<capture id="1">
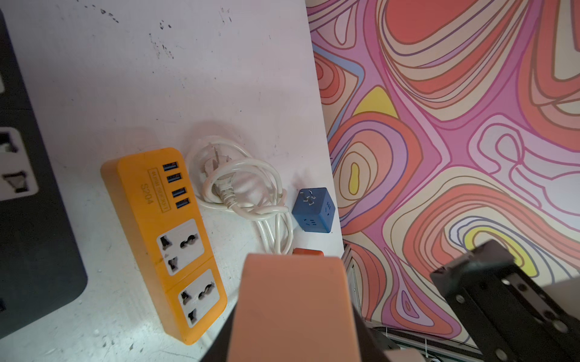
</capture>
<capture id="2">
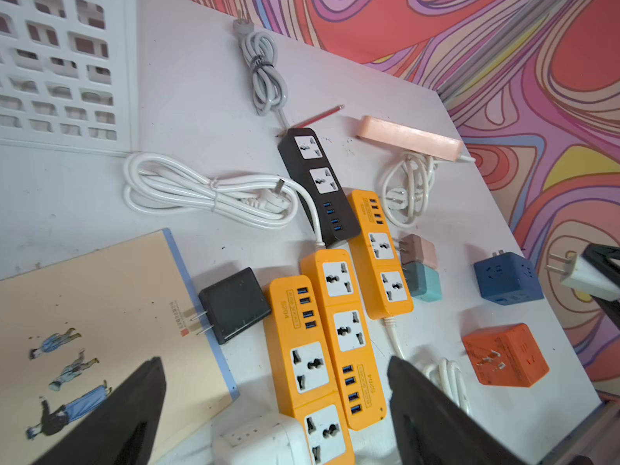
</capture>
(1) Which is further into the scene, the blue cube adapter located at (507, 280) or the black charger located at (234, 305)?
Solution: The blue cube adapter is deeper.
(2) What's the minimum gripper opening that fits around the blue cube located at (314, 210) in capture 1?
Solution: That'd be about 8.4 cm.
